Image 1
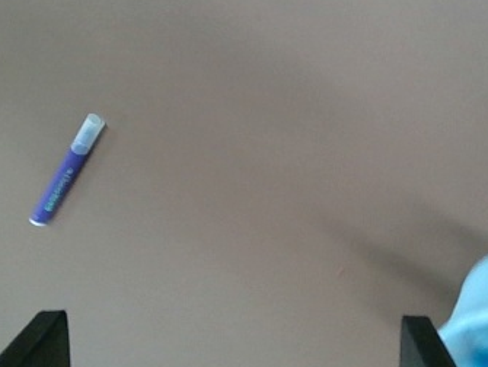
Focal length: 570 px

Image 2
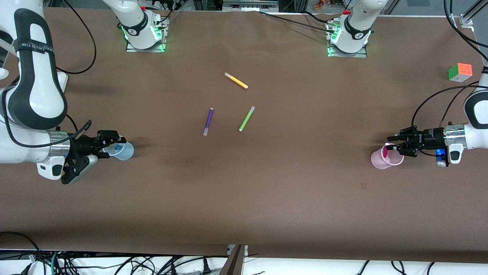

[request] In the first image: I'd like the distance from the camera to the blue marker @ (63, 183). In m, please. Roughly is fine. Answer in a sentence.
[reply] The photo places the blue marker @ (63, 183) at a depth of 0.51 meters.
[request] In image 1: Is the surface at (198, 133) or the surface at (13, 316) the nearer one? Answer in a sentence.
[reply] Comparing the surface at (198, 133) and the surface at (13, 316), the smaller distance from the camera belongs to the surface at (198, 133).
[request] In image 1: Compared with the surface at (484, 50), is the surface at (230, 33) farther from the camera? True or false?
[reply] True.
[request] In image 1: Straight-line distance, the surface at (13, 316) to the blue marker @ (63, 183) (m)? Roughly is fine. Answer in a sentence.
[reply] The distance separating the surface at (13, 316) and the blue marker @ (63, 183) is roughly 0.18 meters.
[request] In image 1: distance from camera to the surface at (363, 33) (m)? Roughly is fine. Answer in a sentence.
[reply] The surface at (363, 33) appears at a camera distance of 0.36 meters.
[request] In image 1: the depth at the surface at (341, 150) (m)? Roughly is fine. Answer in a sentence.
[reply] The surface at (341, 150) is at a depth of 0.38 meters.
